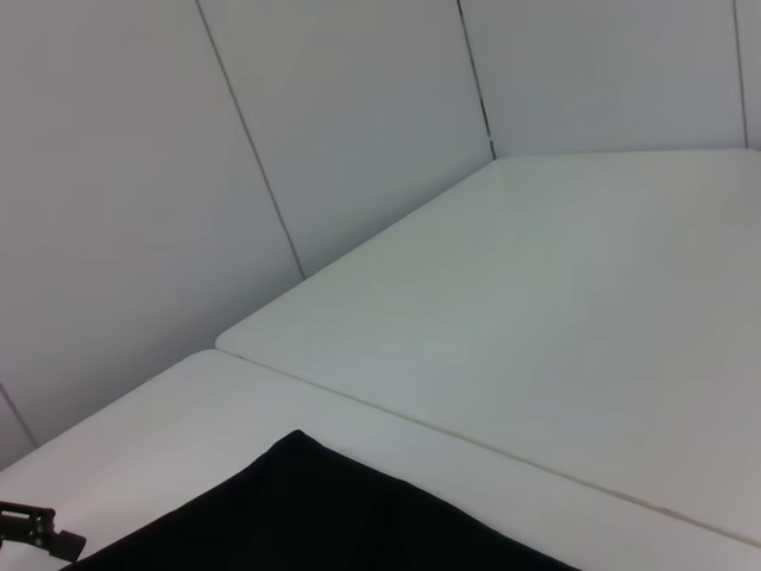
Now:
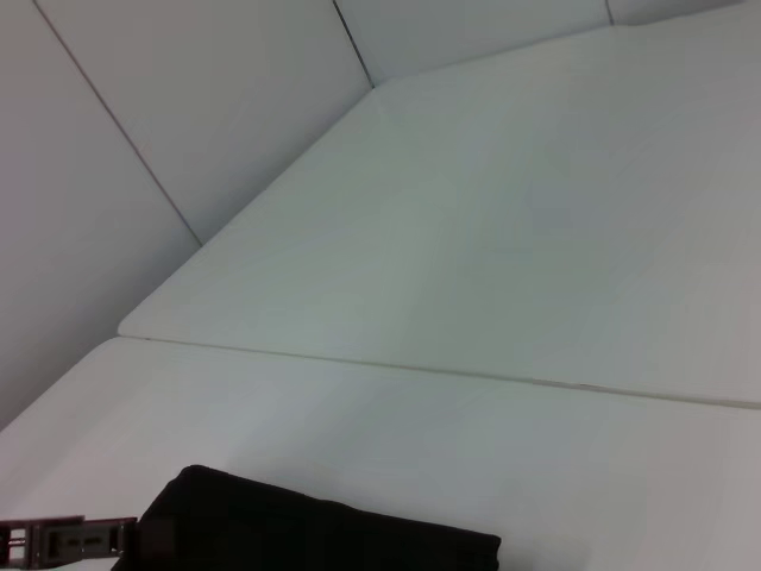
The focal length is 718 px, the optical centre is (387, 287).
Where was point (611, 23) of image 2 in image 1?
[746, 146]
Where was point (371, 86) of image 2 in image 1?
[493, 157]
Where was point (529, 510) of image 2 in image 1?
out of view
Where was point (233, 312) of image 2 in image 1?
[325, 350]
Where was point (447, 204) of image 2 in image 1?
[551, 291]
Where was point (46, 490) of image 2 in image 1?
[126, 481]
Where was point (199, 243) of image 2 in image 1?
[303, 275]
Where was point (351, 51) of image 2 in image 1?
[480, 122]
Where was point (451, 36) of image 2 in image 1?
[581, 126]
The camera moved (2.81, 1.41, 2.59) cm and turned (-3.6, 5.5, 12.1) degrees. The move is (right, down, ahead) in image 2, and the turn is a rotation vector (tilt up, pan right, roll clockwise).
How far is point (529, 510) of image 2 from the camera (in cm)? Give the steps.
Same point in image 1: out of view, so can't triangulate
Depth ≈ 38.0 cm
